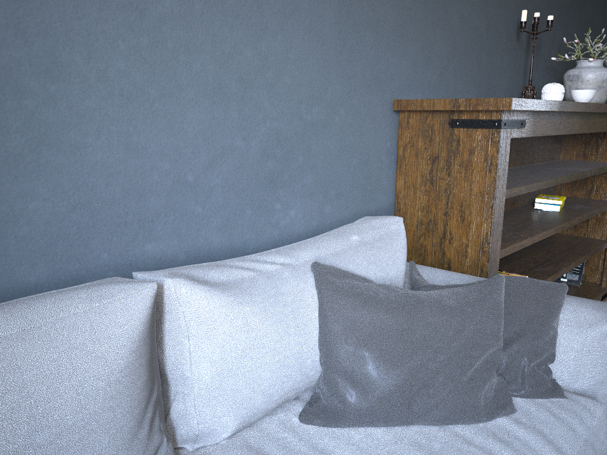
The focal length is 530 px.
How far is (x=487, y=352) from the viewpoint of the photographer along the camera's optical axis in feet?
3.95

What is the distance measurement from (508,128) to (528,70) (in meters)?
1.33

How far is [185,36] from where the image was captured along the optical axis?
1.32 meters

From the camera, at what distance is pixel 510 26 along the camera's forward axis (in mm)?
2633

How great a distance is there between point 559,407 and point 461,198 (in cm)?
81

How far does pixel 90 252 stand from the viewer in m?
1.23

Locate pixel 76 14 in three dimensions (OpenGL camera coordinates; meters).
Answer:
(-0.48, 0.47, -1.12)

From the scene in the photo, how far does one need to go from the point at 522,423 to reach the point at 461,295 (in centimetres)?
32

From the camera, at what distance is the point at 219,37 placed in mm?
1389

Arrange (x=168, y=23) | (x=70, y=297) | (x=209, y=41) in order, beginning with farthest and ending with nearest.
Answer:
(x=209, y=41), (x=168, y=23), (x=70, y=297)

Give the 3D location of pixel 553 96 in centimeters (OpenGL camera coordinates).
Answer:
(123, 68, -257)

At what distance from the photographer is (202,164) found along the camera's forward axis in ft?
4.64

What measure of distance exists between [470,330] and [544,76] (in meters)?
2.39

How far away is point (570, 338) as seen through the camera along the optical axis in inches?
55.7

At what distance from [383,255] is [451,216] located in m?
0.54

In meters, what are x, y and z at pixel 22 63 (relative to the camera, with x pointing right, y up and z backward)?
(-0.57, 0.35, -1.06)

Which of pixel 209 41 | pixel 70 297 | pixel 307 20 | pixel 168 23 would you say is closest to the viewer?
pixel 70 297

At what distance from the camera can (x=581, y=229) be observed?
10.9 ft

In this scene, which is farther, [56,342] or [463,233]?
[463,233]

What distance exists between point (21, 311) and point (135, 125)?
0.54 metres

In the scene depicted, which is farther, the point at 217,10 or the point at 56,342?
the point at 217,10

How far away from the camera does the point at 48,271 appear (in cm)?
116

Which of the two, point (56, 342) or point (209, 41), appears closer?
point (56, 342)
